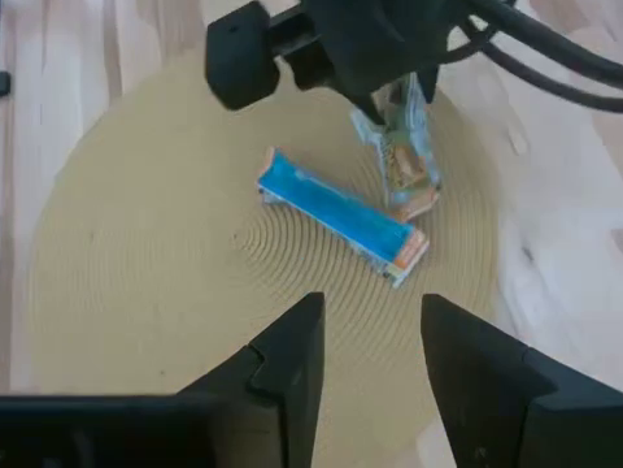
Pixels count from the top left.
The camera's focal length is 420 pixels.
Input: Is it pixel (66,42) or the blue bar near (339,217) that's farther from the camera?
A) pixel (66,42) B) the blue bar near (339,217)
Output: A) pixel (66,42)
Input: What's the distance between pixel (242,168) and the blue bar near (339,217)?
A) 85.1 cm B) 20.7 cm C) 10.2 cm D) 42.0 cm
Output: C) 10.2 cm
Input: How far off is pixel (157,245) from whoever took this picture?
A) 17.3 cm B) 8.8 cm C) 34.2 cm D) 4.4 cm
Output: C) 34.2 cm
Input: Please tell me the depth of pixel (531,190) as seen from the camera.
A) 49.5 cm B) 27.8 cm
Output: B) 27.8 cm
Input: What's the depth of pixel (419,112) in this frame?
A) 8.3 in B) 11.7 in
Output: B) 11.7 in
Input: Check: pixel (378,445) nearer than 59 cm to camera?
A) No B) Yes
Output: B) Yes
